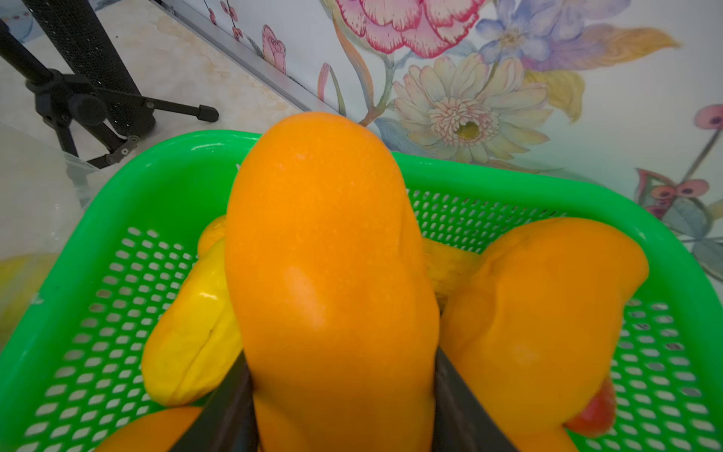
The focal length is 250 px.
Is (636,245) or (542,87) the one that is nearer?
(636,245)

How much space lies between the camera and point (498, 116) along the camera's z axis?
210 mm

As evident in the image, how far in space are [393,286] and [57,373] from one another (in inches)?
6.88

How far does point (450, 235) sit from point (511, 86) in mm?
113

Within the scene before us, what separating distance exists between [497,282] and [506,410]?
2.19 inches

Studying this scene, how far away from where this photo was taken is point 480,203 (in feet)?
0.595

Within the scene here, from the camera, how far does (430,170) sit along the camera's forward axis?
0.173m

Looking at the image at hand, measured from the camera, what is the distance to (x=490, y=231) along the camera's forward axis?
19.8cm

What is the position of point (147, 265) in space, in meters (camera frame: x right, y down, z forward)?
(-0.135, 0.030, 0.165)

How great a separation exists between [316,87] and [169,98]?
0.589 ft

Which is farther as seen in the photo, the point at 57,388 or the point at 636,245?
the point at 636,245

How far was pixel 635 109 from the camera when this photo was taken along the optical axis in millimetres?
156

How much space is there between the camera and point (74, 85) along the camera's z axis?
19.3 centimetres

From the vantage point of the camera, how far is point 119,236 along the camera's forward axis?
0.149 m

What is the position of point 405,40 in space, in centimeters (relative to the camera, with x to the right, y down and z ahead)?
(4.5, -14.0, 21.6)

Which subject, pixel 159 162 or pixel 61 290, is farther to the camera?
pixel 159 162

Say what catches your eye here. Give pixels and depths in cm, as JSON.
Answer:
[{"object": "orange mango", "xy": [328, 274], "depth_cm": 6.2}]

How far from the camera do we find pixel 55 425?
124mm
